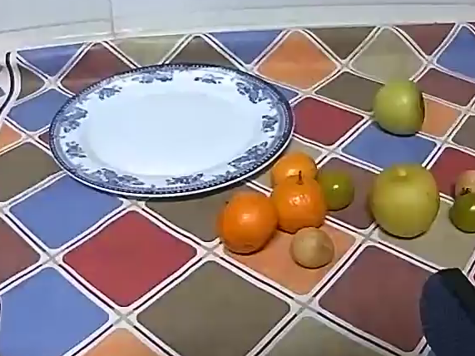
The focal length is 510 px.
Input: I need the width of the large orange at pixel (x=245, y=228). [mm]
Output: 40 millimeters
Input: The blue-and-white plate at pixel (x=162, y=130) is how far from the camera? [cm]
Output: 46.3 centimeters
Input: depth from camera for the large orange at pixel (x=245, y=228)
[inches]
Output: 12.5 inches
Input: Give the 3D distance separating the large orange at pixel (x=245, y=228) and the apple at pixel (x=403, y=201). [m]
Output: 0.105 meters
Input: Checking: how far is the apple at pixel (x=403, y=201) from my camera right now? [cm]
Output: 31.6 centimeters
